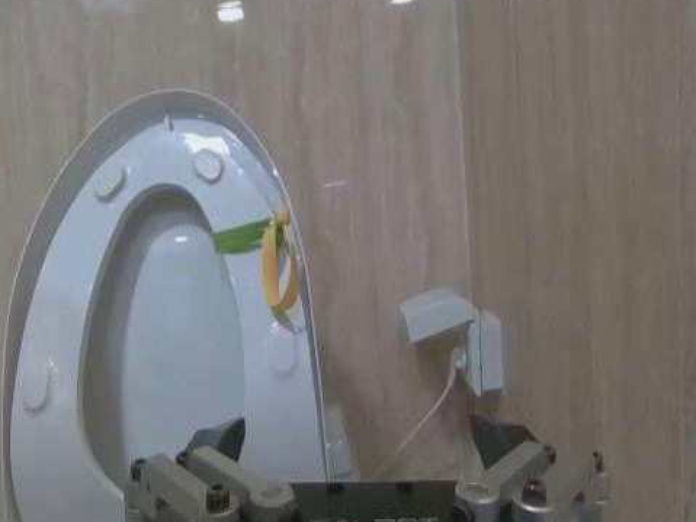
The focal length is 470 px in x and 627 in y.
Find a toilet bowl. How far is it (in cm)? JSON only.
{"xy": [148, 339], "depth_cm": 62.1}
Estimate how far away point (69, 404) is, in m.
0.552
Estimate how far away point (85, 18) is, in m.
0.885
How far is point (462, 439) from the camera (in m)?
0.933
